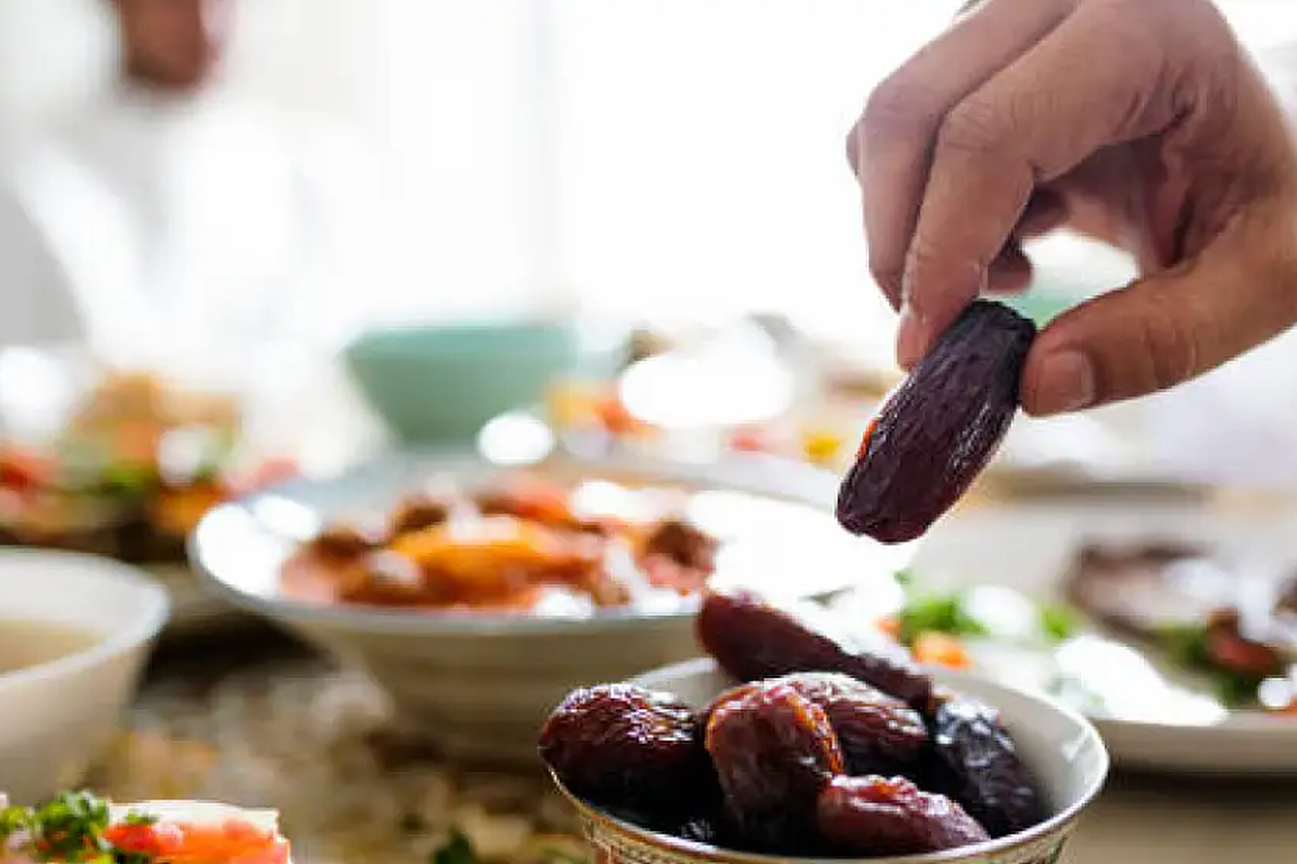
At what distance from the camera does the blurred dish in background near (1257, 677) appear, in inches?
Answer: 27.7in
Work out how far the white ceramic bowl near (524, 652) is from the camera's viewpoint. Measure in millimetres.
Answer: 621mm
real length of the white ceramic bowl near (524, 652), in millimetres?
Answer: 212mm
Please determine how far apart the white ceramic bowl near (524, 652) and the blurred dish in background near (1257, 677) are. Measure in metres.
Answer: 0.241m
